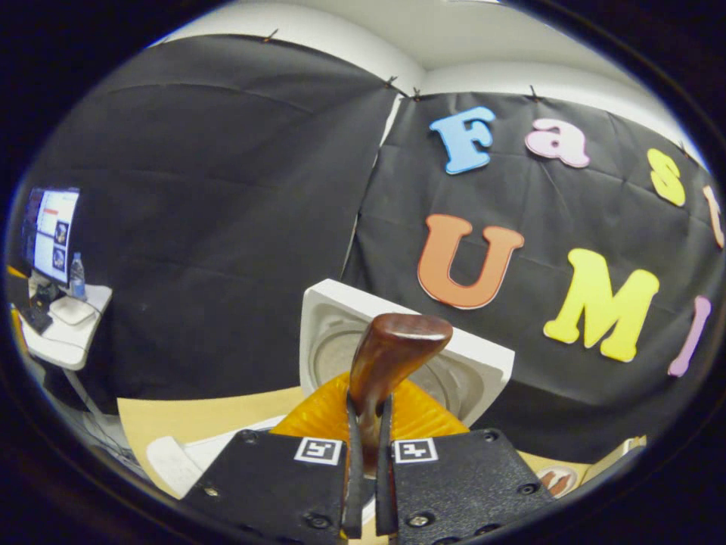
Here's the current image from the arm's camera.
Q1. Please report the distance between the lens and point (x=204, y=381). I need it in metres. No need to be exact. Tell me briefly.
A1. Point (x=204, y=381) is at a depth of 0.89 metres.

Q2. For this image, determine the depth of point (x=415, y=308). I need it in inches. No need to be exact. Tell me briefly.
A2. The camera is separated from point (x=415, y=308) by 30 inches.

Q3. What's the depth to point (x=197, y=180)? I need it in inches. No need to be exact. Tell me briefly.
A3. Measured from the camera, point (x=197, y=180) is 30 inches away.

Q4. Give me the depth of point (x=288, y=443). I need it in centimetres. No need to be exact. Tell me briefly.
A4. The camera is separated from point (x=288, y=443) by 6 centimetres.

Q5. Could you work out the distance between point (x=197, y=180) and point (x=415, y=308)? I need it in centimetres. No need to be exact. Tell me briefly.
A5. The straight-line distance between point (x=197, y=180) and point (x=415, y=308) is 102 centimetres.

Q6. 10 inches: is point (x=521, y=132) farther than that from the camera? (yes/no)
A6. Yes.

